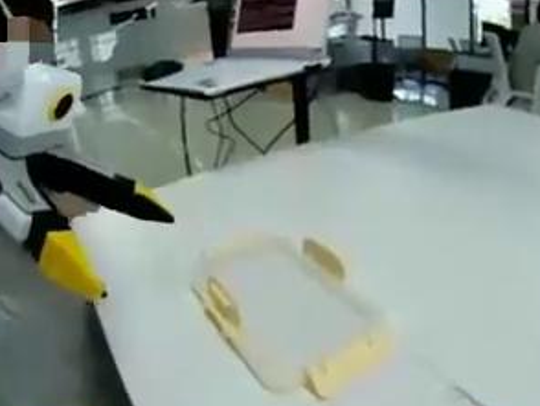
Prompt: Between the point at (480, 10) and the point at (324, 241), how far is it, in m?
Response: 5.50m

Prompt: distance the point at (291, 300) and the point at (322, 103)
(Unit: m)
Response: 4.42m

Prompt: does the point at (480, 10) exceed 2m in distance from the camera
Response: Yes

